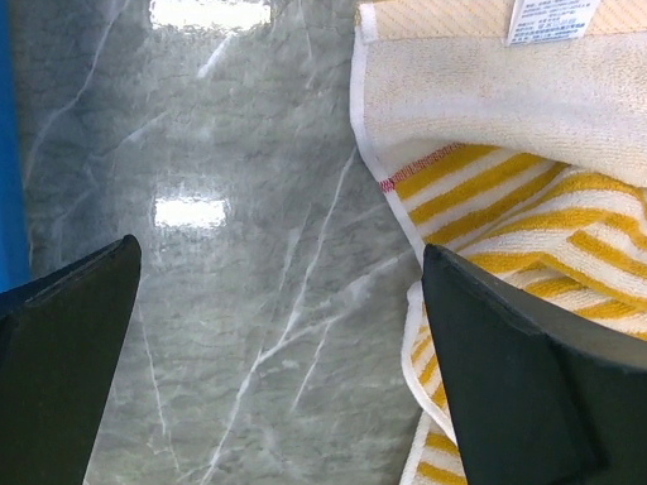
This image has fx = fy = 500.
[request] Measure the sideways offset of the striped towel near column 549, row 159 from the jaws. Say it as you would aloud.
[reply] right five inches
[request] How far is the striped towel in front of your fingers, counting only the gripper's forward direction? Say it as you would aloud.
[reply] three inches
